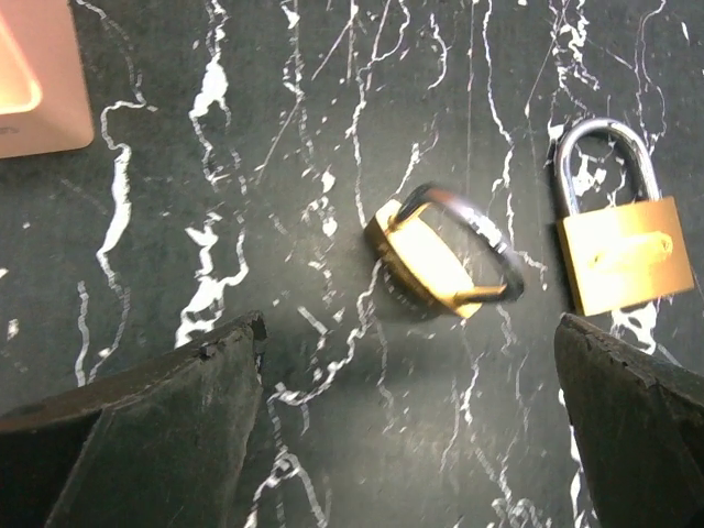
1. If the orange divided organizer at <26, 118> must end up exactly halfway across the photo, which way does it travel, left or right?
Right.
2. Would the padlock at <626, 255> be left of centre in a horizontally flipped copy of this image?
Yes.
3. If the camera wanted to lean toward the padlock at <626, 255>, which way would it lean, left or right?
Right.
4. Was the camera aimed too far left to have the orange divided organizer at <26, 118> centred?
No.
